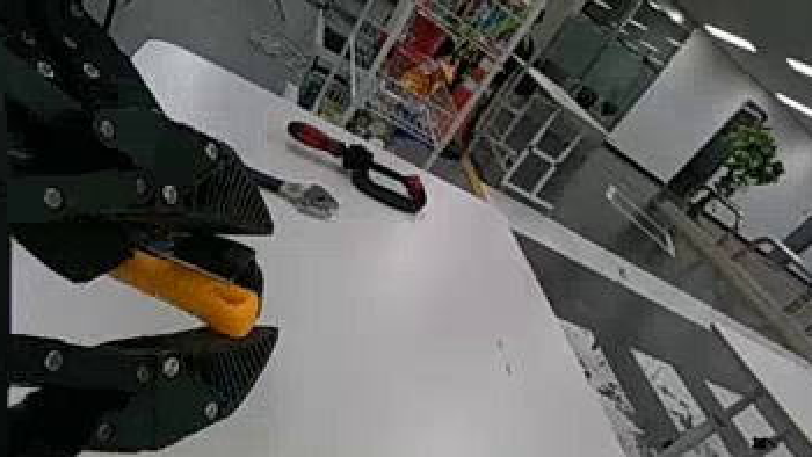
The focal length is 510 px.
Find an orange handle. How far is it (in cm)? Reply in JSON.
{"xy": [223, 305], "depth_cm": 17.1}
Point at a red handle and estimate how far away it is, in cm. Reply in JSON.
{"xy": [309, 135], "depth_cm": 63.3}
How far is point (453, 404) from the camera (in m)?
0.449
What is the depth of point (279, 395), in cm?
35.1
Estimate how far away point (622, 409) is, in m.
2.279
